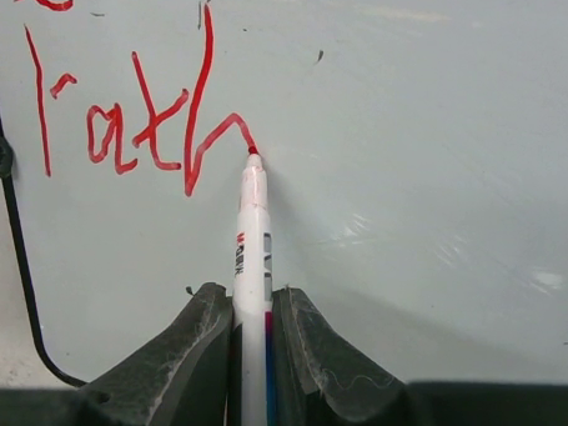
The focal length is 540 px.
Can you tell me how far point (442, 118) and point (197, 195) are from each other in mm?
91

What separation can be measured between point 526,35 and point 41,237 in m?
0.204

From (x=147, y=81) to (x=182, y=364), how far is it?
0.426ft

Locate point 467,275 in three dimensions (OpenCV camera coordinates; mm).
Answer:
(58, 20, 174)

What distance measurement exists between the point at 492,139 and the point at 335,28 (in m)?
0.055

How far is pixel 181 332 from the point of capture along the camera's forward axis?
10.1cm

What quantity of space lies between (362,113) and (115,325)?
15.0 centimetres

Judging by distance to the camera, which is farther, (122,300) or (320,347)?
(122,300)

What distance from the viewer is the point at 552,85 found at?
14.6 cm

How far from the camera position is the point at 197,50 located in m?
0.179

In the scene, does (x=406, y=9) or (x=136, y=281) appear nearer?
(x=406, y=9)

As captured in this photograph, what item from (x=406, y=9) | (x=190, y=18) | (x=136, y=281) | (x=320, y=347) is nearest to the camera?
(x=320, y=347)

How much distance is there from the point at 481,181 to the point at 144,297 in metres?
0.144

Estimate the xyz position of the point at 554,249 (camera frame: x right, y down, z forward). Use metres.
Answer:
(0.079, 0.011, 0.161)

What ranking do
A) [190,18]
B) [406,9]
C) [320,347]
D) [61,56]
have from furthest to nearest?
[61,56] → [190,18] → [406,9] → [320,347]

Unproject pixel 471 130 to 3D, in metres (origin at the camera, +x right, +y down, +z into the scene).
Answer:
(0.053, -0.023, 0.157)

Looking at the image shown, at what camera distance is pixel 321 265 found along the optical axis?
0.193m

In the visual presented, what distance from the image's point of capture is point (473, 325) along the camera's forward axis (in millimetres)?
181

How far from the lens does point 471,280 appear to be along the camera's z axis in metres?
0.175

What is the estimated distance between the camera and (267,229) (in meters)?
0.151

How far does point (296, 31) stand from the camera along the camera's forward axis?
16.5cm

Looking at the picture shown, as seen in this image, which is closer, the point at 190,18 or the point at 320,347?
the point at 320,347

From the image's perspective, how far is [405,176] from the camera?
0.170m
